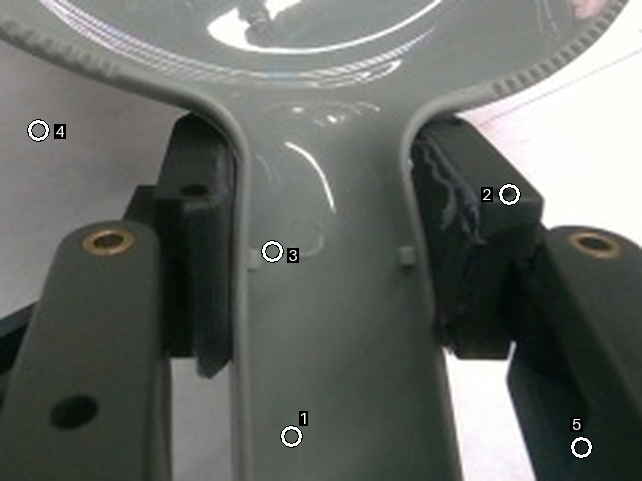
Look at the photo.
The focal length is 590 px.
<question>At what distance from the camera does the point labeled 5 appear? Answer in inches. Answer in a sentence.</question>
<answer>Looking through the camera, the point labeled 5 is about 2.7 in away.</answer>
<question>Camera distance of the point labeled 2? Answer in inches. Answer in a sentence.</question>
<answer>Measured from the camera, the point labeled 2 is 3.3 in away.</answer>
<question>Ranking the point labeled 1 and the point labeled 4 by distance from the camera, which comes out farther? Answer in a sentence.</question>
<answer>For the point labeled 1 versus the point labeled 4, the deeper object is the point labeled 4.</answer>
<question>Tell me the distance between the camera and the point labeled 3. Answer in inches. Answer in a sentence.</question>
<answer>In camera coordinates, the point labeled 3 has a depth of 3.7 in.</answer>
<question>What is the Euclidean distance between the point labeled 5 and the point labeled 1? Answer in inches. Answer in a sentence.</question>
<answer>The point labeled 5 and the point labeled 1 are 1.5 in apart.</answer>
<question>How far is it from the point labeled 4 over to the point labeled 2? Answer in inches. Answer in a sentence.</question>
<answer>The actual distance between the point labeled 4 and the point labeled 2 is close to 4.9 in.</answer>
